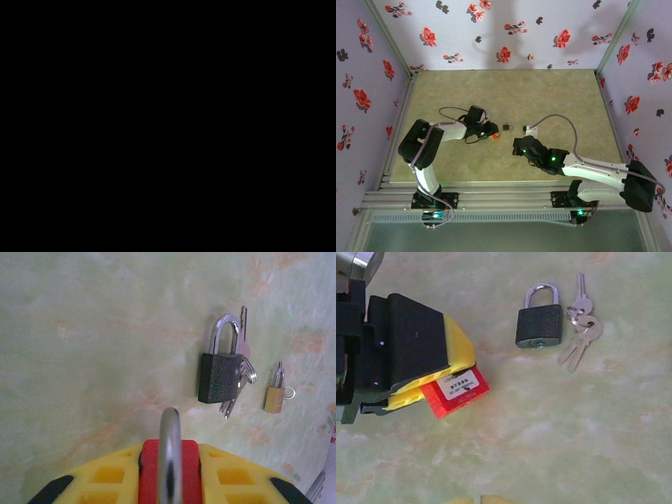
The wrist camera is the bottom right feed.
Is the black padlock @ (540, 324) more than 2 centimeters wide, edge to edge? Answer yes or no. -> yes
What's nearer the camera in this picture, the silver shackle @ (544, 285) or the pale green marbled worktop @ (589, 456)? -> pale green marbled worktop
